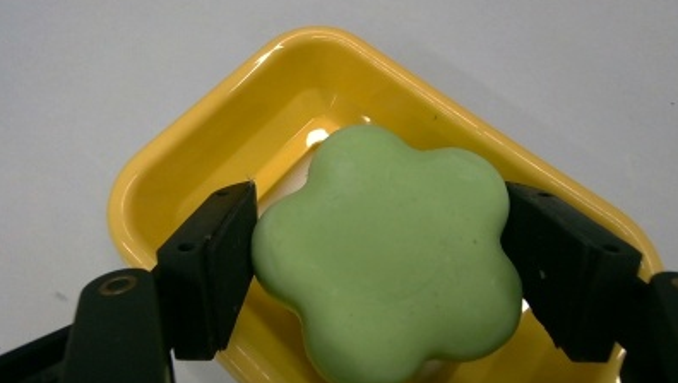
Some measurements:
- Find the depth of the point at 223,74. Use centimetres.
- roughly 15.7 cm
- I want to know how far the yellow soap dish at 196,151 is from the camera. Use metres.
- roughly 0.111 m
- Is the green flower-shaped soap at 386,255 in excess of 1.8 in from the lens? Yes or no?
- yes
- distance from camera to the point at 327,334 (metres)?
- roughly 0.078 m
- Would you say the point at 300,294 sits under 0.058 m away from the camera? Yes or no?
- no
